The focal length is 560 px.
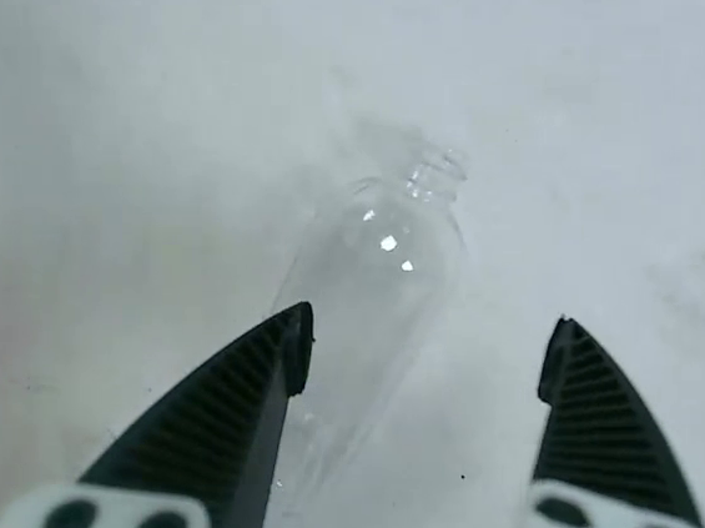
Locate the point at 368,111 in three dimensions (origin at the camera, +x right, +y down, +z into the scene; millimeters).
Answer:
(5, -49, 181)

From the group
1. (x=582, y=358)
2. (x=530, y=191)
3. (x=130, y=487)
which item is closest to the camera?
(x=130, y=487)

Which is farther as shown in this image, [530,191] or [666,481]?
[530,191]

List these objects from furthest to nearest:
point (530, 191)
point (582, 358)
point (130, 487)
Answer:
point (530, 191) → point (582, 358) → point (130, 487)

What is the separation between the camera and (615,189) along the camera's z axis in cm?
16.7

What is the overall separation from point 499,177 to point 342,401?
91 mm

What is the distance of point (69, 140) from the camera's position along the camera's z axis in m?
0.200

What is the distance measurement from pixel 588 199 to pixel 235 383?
118 millimetres

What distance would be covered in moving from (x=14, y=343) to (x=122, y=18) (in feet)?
0.430

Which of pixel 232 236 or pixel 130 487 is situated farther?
pixel 232 236

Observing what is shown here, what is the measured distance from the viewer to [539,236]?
172 mm

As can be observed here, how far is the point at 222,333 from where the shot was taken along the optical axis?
0.673 ft

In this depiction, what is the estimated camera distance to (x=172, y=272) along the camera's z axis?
0.666ft

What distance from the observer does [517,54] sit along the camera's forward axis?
0.544 feet

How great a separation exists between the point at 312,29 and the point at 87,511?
0.503 feet

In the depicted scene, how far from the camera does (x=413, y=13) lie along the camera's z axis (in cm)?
17.2

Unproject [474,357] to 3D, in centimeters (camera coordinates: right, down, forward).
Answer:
(4.0, 3.1, 18.4)

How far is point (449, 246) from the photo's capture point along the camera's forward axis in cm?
17.8

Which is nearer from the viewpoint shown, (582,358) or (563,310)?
(582,358)

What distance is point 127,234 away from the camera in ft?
0.661

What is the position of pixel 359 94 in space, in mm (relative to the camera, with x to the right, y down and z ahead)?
(2, -54, 180)

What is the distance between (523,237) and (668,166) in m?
0.045

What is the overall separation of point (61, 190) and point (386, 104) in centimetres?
12.1
